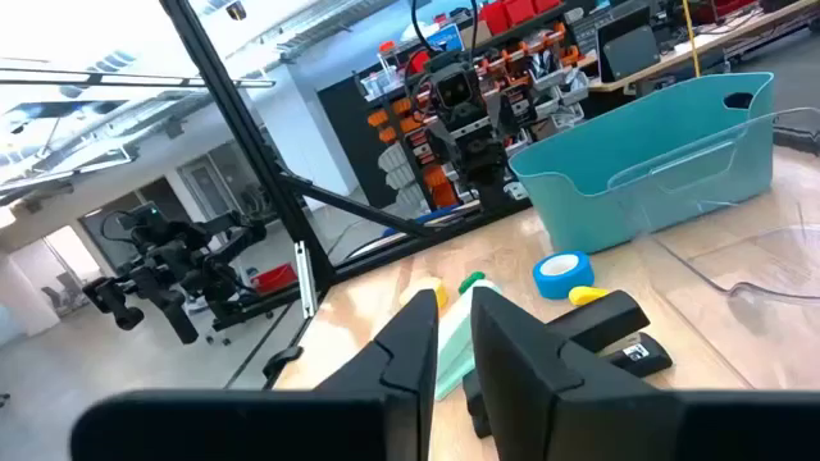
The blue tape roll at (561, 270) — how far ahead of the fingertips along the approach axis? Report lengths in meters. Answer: 0.319 m or so.
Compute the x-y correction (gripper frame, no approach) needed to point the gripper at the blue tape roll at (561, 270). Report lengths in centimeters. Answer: Move the gripper 15.5 cm right and 14.5 cm down.
